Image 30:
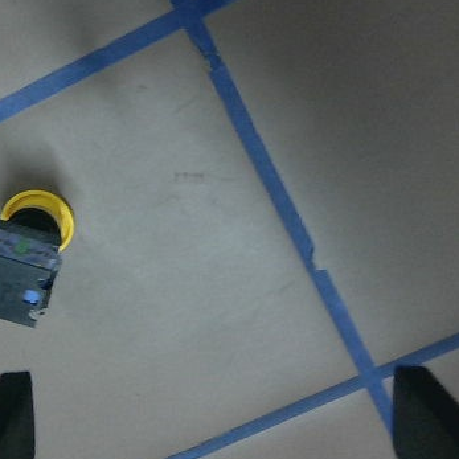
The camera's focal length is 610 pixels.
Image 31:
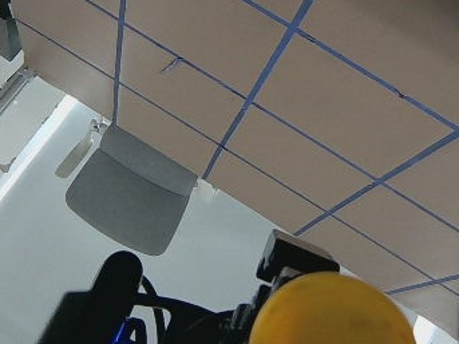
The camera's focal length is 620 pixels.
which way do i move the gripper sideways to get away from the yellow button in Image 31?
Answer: left
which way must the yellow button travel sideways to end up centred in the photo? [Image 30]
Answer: right
